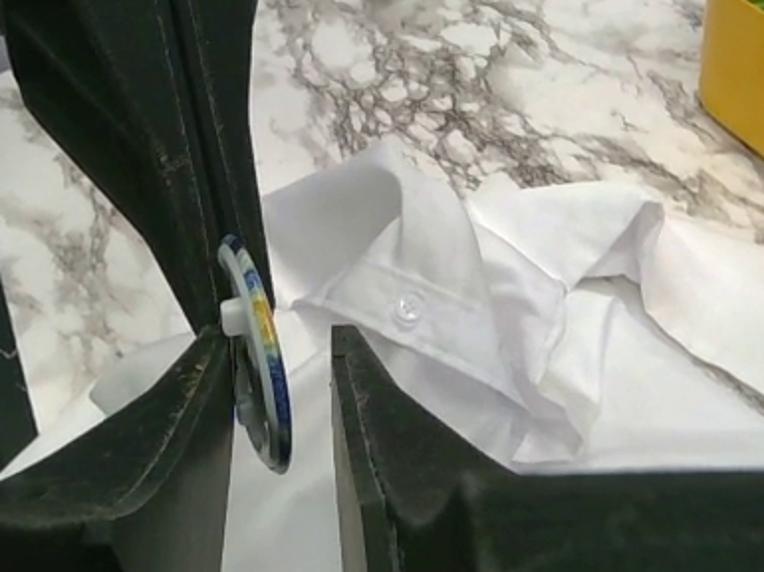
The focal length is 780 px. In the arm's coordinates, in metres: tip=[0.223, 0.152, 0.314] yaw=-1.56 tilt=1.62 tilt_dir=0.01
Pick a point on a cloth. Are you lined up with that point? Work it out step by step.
Cloth: pixel (608, 336)
Going straight down, the gripper lands at: (283, 343)
Error right in the picture ≈ 0.141 m
Error up in the picture ≈ 0.191 m
Picture right, in the arm's axes = (cos(yaw), sin(yaw)) = (cos(-1.56), sin(-1.56)) = (0.011, -1.000)
Picture up, in the arm's axes = (-sin(yaw), cos(yaw)) = (1.000, 0.011)
Move = error right × picture right + error up × picture up = 0.141 × (0.011, -1.000) + 0.191 × (1.000, 0.011) = (0.193, -0.139) m
New position = tip + move = (0.223, 0.152) + (0.193, -0.139) = (0.416, 0.013) m
Distance to move = √(0.193² + (-0.139)²) = 0.238 m
Lined up (within 0.02 m)? 0.238 ≥ 0.02, so no
